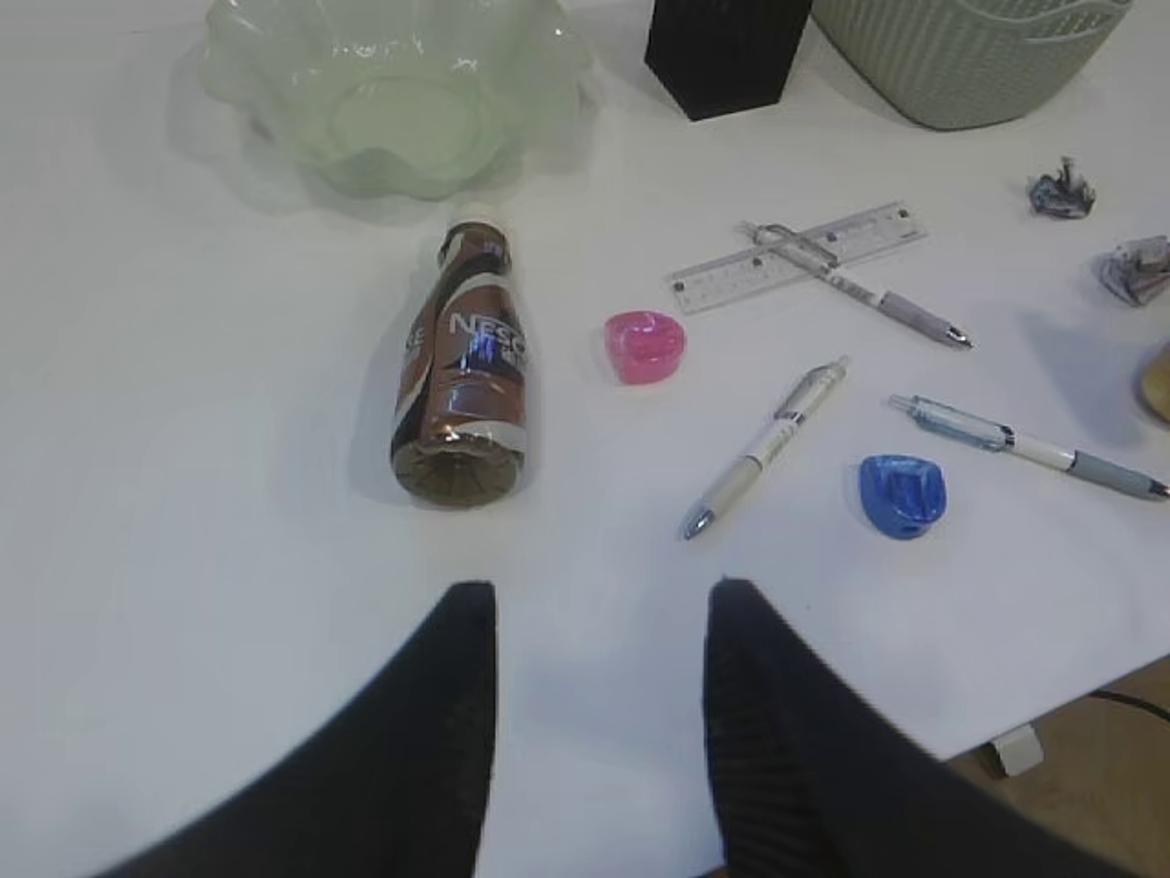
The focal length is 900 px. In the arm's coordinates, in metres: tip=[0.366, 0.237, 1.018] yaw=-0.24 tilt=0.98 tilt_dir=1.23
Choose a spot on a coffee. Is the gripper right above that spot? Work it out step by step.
Coffee: at (465, 366)
Going straight down, the gripper lands: below the picture
Gap right in the picture ≈ -0.026 m
Gap up in the picture ≈ 0.193 m
Picture right, in the arm's axes = (cos(yaw), sin(yaw)) = (cos(-0.24), sin(-0.24)) = (0.971, -0.238)
Picture up, in the arm's axes = (-sin(yaw), cos(yaw)) = (0.238, 0.971)
Move = gap right × picture right + gap up × picture up = -0.026 × (0.971, -0.238) + 0.193 × (0.238, 0.971) = (0.021, 0.194) m
Target = tip + move = (0.366, 0.237) + (0.021, 0.194) = (0.387, 0.431) m
Distance to move = √(0.021² + 0.194²) = 0.195 m
Lined up (within 0.02 m)? 0.195 ≥ 0.02, so no
